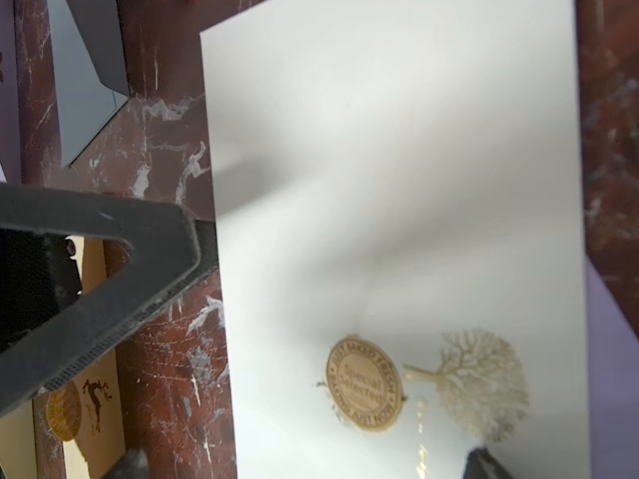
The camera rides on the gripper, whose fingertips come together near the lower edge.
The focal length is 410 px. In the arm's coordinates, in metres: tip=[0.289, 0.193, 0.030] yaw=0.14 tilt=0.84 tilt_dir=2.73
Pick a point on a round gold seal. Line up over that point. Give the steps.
Round gold seal: pixel (362, 378)
Spot straight below the gripper: (374, 420)
Gap right in the picture ≈ -0.005 m
Gap up in the picture ≈ 0.011 m
Picture right, in the arm's axes = (cos(yaw), sin(yaw)) = (cos(0.14), sin(0.14)) = (0.990, 0.140)
Picture up, in the arm's axes = (-sin(yaw), cos(yaw)) = (-0.140, 0.990)
Move = gap right * picture right + gap up * picture up = -0.005 * (0.990, 0.140) + 0.011 * (-0.140, 0.990) = (-0.006, 0.010) m
Goal = tip + move = (0.289, 0.193) + (-0.006, 0.010) = (0.283, 0.203) m
Length of the move = sqrt((-0.006)^2 + 0.010^2) = 0.012 m
Lined up already (within 0.02 m)? 0.012 < 0.02, so yes
